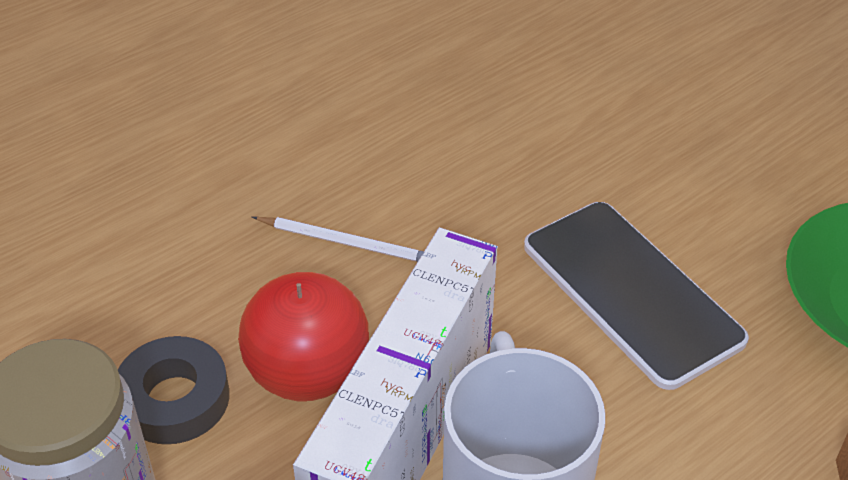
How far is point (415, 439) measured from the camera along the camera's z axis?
0.660 meters

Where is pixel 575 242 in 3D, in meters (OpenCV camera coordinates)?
(0.102, 0.002, 0.819)

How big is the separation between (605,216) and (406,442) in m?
0.265

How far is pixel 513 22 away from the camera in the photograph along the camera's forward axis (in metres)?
1.004

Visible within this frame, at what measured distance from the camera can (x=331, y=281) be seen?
71.8cm

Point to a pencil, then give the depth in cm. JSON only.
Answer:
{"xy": [342, 238], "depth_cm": 82.3}

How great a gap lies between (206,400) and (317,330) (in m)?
0.083

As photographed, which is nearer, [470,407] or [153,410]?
[470,407]

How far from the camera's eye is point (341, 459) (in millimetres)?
601

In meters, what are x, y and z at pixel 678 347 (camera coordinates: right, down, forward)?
(0.158, 0.067, 0.757)

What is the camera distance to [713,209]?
85.3 cm

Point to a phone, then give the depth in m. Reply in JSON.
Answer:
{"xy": [636, 295], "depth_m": 0.787}

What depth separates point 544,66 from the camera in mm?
964

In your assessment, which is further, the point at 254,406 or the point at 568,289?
the point at 568,289

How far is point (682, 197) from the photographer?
0.862 m

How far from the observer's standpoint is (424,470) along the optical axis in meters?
0.702

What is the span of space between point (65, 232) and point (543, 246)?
0.326 m

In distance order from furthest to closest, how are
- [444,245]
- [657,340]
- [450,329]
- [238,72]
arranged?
1. [238,72]
2. [657,340]
3. [444,245]
4. [450,329]

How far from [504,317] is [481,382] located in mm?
140
